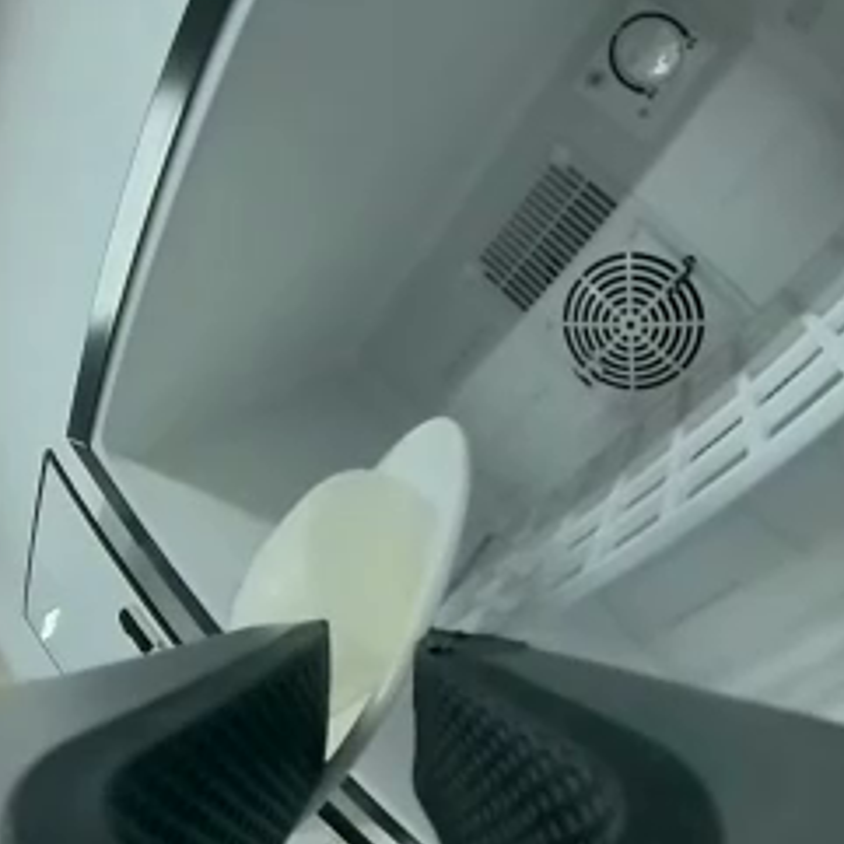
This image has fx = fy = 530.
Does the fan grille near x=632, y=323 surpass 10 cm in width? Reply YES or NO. NO
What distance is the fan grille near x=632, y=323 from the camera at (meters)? 0.290 m
